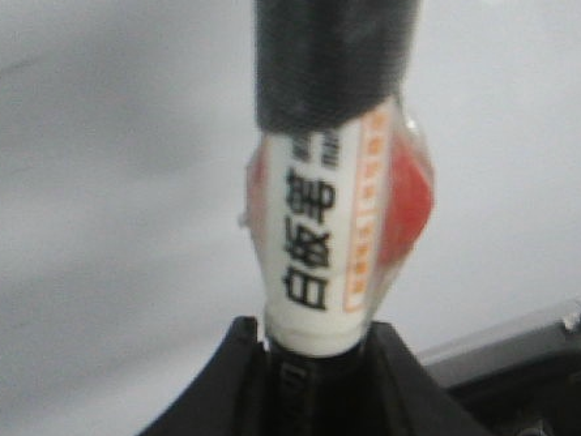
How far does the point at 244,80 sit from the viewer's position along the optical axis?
160 millimetres

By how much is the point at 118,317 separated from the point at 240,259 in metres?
0.05

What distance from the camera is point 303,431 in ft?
0.34

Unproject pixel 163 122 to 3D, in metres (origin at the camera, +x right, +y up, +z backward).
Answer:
(-0.032, 0.024, -0.163)

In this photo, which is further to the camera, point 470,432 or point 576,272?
point 576,272

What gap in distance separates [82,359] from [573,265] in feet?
0.68

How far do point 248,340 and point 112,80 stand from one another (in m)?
0.07

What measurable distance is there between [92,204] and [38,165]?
20 millimetres

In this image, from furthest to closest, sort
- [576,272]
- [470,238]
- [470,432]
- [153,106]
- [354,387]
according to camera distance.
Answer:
[576,272] → [470,238] → [153,106] → [354,387] → [470,432]

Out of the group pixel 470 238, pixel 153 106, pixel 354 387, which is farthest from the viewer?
pixel 470 238

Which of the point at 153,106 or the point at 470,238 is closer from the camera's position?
the point at 153,106

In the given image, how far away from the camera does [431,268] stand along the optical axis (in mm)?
253

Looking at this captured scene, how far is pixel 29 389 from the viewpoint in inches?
9.43

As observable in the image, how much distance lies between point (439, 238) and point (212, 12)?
0.13m

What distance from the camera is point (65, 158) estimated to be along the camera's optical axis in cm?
16.5

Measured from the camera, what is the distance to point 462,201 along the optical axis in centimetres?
22.4

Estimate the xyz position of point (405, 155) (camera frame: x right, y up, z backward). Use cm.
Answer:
(1.6, 0.9, -8.8)

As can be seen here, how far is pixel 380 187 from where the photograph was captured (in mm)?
84

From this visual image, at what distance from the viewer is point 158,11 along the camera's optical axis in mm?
140

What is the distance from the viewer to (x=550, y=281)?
28.9 centimetres

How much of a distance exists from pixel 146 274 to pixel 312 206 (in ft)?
0.45

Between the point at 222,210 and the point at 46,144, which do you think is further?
the point at 222,210

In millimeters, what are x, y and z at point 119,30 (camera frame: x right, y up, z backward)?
(-37, 41, -141)
